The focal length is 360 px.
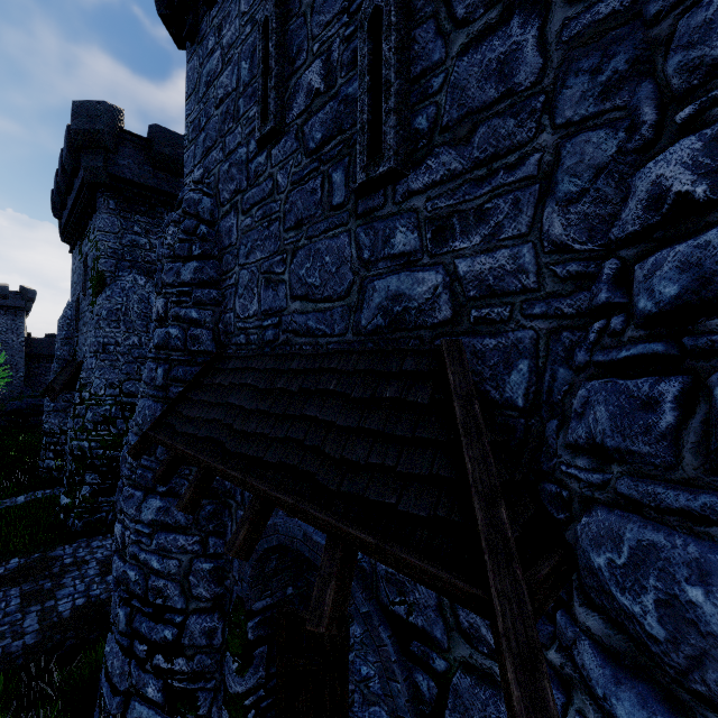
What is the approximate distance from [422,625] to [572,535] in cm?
178

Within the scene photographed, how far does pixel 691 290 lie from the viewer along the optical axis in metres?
1.62

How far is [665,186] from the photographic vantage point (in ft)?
6.18

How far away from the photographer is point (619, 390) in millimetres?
1903

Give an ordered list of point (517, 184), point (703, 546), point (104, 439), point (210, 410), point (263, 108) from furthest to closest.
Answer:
point (104, 439) > point (263, 108) > point (210, 410) > point (517, 184) > point (703, 546)

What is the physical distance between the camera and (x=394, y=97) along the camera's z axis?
3.34 meters

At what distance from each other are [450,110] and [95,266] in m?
17.6

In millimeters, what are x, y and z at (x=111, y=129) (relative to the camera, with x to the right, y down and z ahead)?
(-10255, -9511, 14883)

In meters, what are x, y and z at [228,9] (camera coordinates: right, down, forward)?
(-2.29, -6.13, 6.30)

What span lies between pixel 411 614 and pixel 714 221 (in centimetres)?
350

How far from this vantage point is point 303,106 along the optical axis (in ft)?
15.0

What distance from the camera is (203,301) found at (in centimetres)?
626

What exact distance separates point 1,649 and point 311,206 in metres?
11.7

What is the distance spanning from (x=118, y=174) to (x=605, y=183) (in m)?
18.7

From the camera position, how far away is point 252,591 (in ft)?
17.4

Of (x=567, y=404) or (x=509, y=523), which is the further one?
(x=567, y=404)

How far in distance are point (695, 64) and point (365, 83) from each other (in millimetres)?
2760

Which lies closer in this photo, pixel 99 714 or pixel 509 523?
pixel 509 523

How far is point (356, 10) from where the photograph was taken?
12.8 feet

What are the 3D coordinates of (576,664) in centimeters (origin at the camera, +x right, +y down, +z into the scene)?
(118, 166, 195)

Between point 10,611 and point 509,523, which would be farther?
point 10,611

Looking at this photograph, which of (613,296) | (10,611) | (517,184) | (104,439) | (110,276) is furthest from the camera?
(110,276)

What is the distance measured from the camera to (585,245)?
229cm
